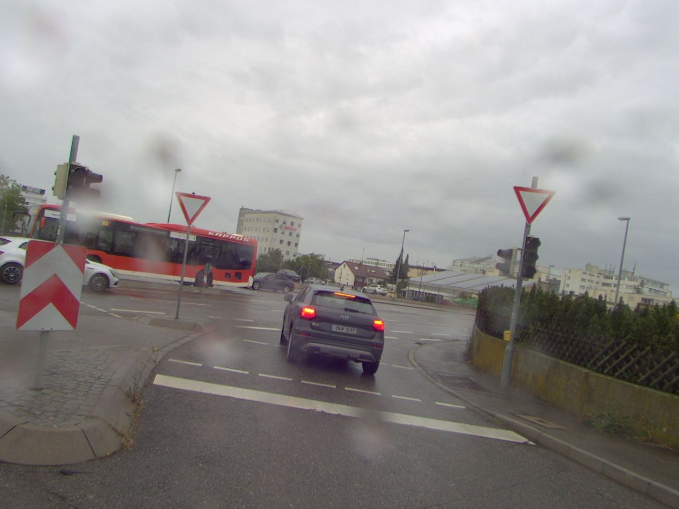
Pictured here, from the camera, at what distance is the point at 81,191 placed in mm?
7930

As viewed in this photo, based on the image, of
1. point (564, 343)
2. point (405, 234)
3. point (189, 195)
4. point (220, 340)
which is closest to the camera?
point (564, 343)

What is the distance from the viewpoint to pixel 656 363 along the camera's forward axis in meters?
7.27

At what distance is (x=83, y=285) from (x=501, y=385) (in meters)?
8.78

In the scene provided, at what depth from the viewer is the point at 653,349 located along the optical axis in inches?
290

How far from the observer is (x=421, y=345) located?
17.0 meters

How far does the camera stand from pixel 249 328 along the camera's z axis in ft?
43.5

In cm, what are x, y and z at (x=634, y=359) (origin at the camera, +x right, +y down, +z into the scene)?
(444, 154, 752)

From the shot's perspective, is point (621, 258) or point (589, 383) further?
point (621, 258)

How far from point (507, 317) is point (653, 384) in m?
4.43

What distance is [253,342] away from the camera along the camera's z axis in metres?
10.5

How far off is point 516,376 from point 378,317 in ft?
12.4

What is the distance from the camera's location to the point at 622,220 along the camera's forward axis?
31390mm

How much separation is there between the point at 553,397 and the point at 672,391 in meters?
2.19

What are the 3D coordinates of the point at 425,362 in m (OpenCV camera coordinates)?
(2.22, 2.72, 12.62)

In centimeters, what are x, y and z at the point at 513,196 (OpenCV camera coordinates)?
(357, -115, 1021)

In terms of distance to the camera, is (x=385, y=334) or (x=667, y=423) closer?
(x=667, y=423)

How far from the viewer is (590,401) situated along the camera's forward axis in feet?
26.1

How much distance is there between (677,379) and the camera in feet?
22.7

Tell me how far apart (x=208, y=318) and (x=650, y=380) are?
10.6 m

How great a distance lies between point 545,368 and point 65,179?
9481 millimetres

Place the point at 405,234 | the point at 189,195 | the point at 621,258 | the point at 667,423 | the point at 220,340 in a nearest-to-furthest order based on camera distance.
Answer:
1. the point at 667,423
2. the point at 220,340
3. the point at 189,195
4. the point at 621,258
5. the point at 405,234
